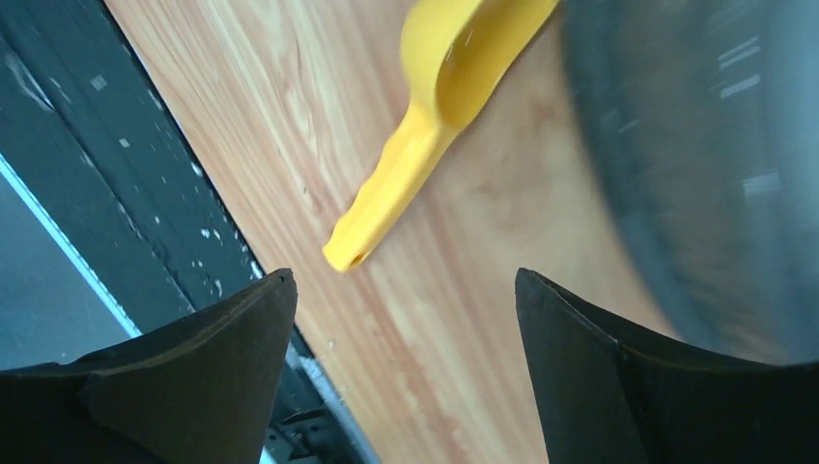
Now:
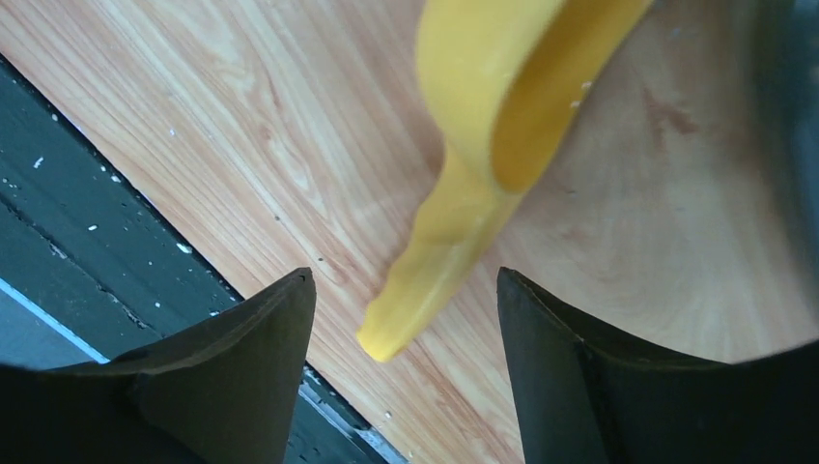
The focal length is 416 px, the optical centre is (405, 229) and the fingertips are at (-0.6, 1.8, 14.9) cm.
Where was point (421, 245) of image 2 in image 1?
[384, 169]
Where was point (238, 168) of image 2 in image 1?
[258, 108]
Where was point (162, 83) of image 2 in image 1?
[220, 39]
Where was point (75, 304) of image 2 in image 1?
[82, 211]
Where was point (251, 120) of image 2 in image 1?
[278, 75]
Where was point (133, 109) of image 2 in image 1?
[191, 54]
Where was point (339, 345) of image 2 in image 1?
[303, 270]
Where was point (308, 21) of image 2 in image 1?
[333, 15]
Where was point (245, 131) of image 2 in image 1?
[272, 83]
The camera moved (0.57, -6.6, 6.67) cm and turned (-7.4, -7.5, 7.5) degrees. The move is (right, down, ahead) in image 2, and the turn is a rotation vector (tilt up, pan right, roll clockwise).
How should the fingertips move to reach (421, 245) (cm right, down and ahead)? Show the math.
Same point in image 1: (384, 169)
Lens distortion: small
Corrected for the turn = (384, 169) rotated by (7.4, 7.5, -7.5) degrees = (427, 113)
Parallax in y = 113 - 245 = -132 px
Pixels from centre = 113 - 229 = -116 px
Depth = (focal length * move down - pixels from centre * move ahead) / parallax = (416 * (-6.6) - (-116) * 6.67) / (-132) = (-2745.6 - (-773.72)) / (-132) = -1971.88 / (-132) = 14.9 cm
Right of the camera = (x - centre x) * depth / focal length = (421 - 405) * 14.9 / 416 = 0.6 cm
Down from the camera = (y - centre y) * depth / focal length = (245 - 229) * 14.9 / 416 = 0.6 cm
From the fingertips = (right, down, depth) - fingertips = (0.6, 0.6, 14.9) - (-0.6, 1.8, 14.9) = (1.2, -1.2, 0.0) cm
Between the fingers? maybe
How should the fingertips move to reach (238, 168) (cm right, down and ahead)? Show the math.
Same point in image 1: (258, 108)
Lens distortion: small
Corrected for the turn = (258, 108) rotated by (7.4, 7.5, -7.5) degrees = (294, 71)
Parallax in y = 71 - 168 = -97 px
Pixels from centre = 71 - 229 = -158 px
Depth = (focal length * move down - pixels from centre * move ahead) / parallax = (416 * (-6.6) - (-158) * 6.67) / (-97) = (-2745.6 - (-1053.86)) / (-97) = -1691.74 / (-97) = 17.4 cm
Right of the camera = (x - centre x) * depth / focal length = (238 - 405) * 17.4 / 416 = -7.0 cm
Down from the camera = (y - centre y) * depth / focal length = (168 - 229) * 17.4 / 416 = -2.6 cm
From the fingertips = (right, down, depth) - fingertips = (-7.0, -2.6, 17.4) - (-0.6, 1.8, 14.9) = (-6.4, -4.4, 2.5) cm
Between the fingers? no
